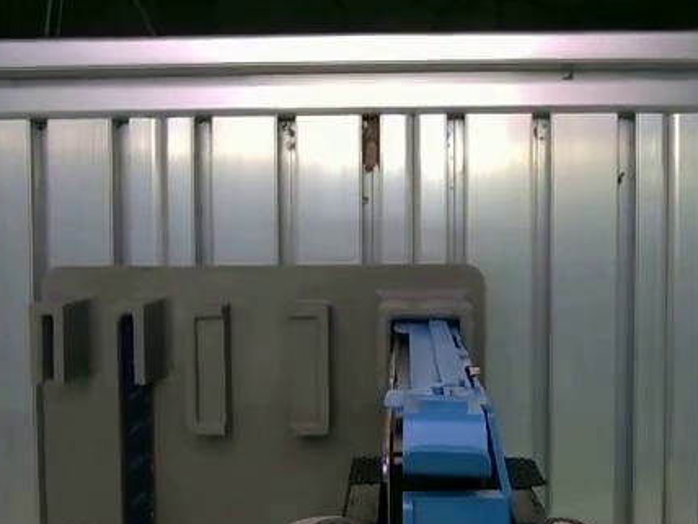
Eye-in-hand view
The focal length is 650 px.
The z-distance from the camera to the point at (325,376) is 294 mm.
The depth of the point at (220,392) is 301 mm.
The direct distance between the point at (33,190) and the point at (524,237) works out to 237 mm.
